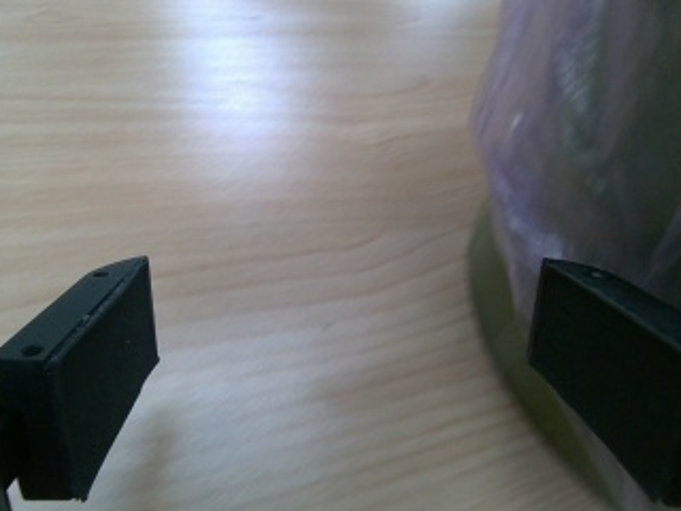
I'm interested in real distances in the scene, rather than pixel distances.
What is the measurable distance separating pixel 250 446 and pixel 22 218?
0.103m

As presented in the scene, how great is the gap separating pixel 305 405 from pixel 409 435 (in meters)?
0.030

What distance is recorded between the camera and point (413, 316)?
0.153 m

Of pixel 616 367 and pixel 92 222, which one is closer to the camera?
pixel 616 367

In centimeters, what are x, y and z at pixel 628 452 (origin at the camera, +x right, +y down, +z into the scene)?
(4.4, 3.0, 7.4)

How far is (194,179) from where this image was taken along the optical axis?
0.545 ft

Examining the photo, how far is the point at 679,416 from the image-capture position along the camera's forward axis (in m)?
0.065

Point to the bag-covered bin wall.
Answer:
(596,137)

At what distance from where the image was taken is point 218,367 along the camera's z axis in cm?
12.8

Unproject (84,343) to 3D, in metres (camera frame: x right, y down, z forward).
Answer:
(-0.038, 0.013, 0.065)

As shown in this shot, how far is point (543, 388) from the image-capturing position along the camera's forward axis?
14.8 centimetres

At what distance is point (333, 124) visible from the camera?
203 mm

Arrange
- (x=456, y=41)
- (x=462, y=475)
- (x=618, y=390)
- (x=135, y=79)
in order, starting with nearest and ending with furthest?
(x=618, y=390) < (x=462, y=475) < (x=135, y=79) < (x=456, y=41)

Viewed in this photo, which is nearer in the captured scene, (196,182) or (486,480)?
(486,480)

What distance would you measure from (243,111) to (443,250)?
101 mm

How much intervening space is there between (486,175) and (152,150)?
0.455 feet

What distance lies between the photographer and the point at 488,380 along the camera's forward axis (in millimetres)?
146

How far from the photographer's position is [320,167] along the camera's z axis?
0.185 metres
